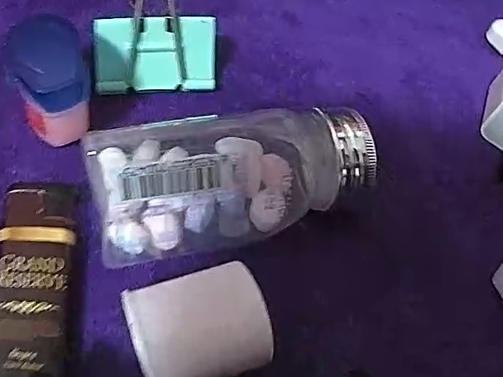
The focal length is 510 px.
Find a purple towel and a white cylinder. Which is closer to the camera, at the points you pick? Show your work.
Purple towel: pixel (372, 19), depth ~ 20.1 cm
White cylinder: pixel (202, 328), depth ~ 11.6 cm
Comparison: 11.6 < 20.1
Closer to the camera: white cylinder
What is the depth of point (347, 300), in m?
0.150
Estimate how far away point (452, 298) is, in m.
0.154
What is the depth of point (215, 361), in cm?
11.7
